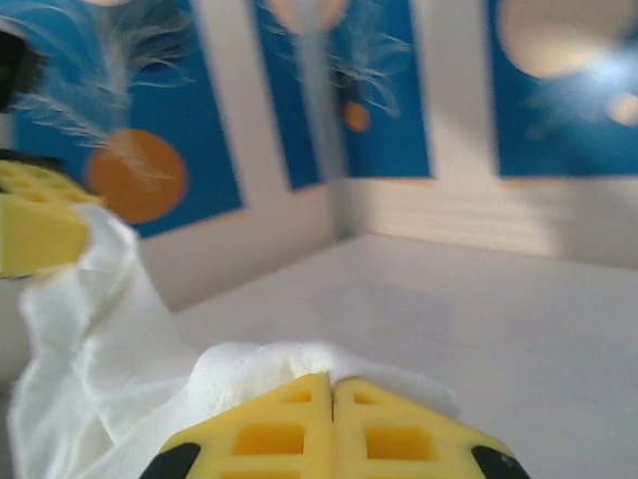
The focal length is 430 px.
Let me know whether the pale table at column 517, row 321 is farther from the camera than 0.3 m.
yes
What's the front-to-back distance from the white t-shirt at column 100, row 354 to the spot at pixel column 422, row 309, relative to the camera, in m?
0.407 m
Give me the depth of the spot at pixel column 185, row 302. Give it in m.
0.814 m
